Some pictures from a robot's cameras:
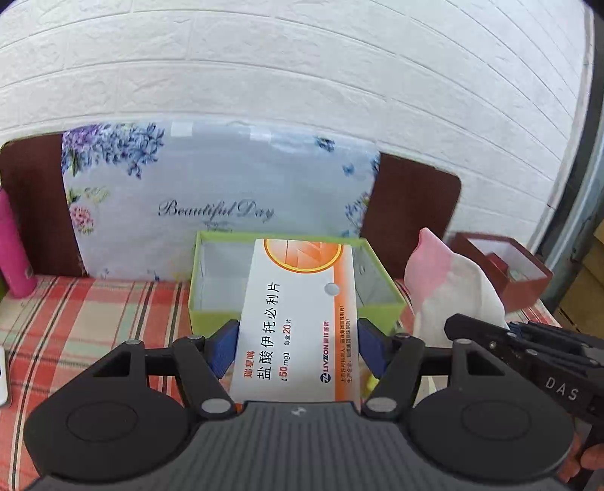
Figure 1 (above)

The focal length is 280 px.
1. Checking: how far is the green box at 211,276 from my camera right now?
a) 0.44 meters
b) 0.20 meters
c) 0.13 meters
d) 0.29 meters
a)
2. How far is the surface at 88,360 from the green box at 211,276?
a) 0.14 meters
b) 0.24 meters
b)
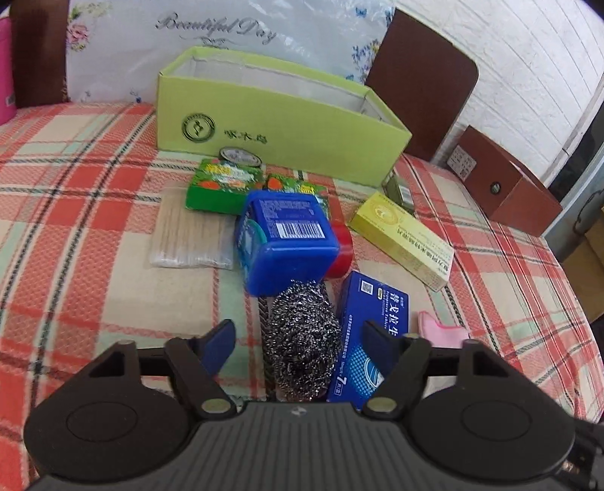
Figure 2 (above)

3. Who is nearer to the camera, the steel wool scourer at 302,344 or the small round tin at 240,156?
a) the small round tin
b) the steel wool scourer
b)
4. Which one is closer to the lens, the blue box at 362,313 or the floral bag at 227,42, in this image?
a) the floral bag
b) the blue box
b)
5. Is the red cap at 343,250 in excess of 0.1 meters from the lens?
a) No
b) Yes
b)
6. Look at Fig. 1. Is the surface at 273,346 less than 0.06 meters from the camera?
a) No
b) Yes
a)
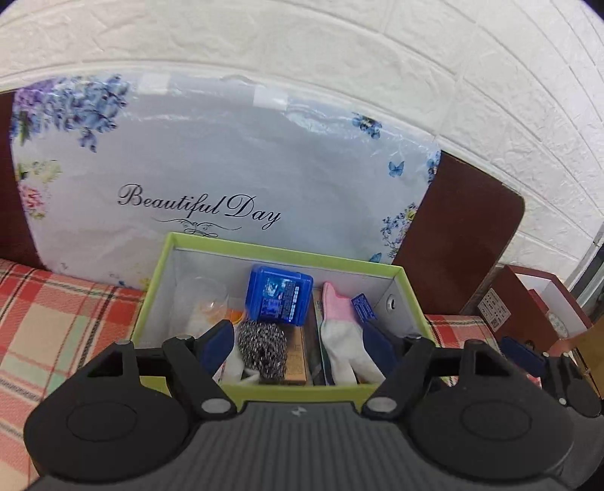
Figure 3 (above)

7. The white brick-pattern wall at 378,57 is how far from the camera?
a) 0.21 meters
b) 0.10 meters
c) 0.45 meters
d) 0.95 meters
a)
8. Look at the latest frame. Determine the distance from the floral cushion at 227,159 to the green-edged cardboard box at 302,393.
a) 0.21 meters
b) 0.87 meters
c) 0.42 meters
a)
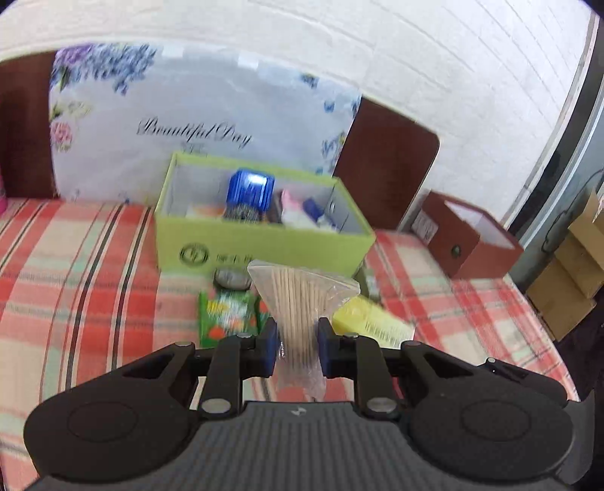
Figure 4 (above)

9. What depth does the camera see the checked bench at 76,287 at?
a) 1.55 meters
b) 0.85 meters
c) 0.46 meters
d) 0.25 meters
d)
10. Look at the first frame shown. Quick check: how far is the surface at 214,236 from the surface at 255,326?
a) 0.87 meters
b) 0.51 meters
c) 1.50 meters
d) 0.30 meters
d)
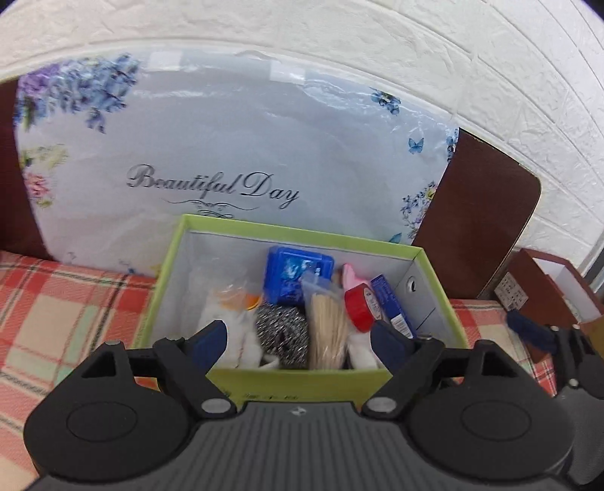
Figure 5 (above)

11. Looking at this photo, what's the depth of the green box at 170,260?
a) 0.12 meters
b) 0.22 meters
b)
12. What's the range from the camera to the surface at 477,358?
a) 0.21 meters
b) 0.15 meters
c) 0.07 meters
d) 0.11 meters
c)
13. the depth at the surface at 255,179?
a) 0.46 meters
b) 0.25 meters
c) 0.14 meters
b)
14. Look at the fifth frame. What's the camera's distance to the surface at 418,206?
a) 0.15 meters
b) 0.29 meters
b)
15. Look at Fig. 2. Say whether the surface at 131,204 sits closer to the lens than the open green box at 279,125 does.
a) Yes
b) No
a)
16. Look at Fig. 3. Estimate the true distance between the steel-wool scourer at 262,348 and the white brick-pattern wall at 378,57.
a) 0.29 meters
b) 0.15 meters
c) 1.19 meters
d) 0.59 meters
a)
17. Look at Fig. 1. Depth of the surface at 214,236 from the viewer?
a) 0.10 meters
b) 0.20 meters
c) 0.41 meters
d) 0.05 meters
c)
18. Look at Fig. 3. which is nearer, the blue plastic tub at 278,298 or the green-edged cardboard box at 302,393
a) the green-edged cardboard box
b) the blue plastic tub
a)
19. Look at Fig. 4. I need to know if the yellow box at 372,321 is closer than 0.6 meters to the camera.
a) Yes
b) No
a)
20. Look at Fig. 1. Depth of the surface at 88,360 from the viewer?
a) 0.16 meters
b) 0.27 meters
b)
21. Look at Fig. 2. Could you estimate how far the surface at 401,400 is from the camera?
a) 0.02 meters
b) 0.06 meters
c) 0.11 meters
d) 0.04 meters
b)
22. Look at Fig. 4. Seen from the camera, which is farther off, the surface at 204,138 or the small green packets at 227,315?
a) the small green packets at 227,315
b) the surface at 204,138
b)
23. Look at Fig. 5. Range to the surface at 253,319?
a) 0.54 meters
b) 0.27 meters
b)
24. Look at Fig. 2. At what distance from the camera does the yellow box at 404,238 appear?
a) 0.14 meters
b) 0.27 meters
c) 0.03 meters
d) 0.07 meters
b)
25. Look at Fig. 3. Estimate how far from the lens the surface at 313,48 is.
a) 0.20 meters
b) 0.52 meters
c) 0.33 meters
a)
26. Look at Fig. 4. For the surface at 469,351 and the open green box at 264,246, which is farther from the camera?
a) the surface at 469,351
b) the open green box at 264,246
a)
